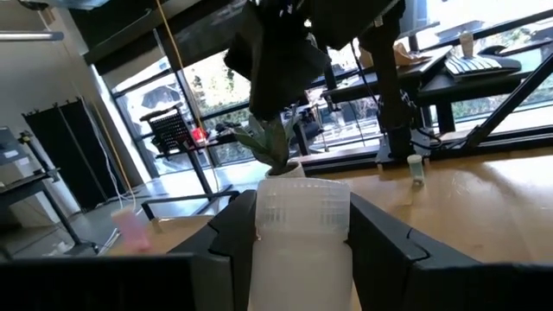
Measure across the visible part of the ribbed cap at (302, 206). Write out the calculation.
Real span ≈ 1.7 cm
Edge pixels: (301, 232), (305, 178)
Span in pixels = √((305 - 301)² + (232 - 178)²) = 54 px
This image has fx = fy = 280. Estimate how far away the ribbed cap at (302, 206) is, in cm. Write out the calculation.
Depth = focal length · real span / span in pixels = 280 · 1.7 / 54 = 8.8 cm
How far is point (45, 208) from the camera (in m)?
3.77
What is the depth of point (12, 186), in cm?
256.6
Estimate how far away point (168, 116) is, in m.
2.49
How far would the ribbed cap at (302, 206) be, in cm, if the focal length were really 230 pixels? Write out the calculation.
Depth = focal length · real span / span in pixels = 230 · 1.7 / 54 = 7.2 cm
